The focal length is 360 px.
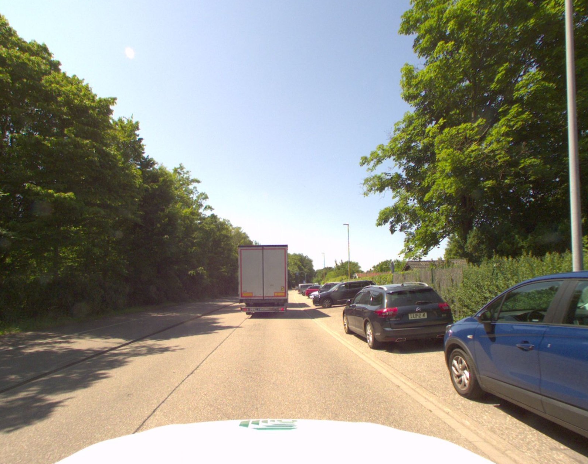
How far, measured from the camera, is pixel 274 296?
17761mm

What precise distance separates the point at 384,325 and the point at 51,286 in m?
17.0

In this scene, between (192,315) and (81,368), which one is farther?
(192,315)

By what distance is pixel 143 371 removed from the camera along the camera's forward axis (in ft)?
20.9

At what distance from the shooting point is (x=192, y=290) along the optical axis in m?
41.6

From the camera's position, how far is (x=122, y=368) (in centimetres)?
672

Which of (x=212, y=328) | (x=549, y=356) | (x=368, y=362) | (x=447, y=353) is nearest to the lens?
(x=549, y=356)

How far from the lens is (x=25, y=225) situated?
542 inches

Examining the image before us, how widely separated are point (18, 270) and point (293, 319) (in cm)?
1257

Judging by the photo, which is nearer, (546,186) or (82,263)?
(546,186)

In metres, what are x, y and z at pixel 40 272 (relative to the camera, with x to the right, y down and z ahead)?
(-13.97, 2.18, 18.42)

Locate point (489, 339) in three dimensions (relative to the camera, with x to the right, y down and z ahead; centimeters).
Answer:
(219, 122, 414)

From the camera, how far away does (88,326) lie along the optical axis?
1434 cm

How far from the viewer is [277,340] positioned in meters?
10.0

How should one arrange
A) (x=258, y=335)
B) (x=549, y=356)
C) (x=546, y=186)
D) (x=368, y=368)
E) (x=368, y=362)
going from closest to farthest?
(x=549, y=356)
(x=368, y=368)
(x=368, y=362)
(x=258, y=335)
(x=546, y=186)

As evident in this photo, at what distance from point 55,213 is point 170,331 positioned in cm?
825

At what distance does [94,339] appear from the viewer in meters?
10.9

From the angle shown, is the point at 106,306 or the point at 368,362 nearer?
the point at 368,362

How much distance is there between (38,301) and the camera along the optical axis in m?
16.5

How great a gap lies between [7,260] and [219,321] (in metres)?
10.3

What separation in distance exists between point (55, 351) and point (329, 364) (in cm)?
719

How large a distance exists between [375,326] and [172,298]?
90.4 feet

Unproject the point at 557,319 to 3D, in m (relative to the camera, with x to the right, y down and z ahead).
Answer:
(2.29, 0.78, 3.29)
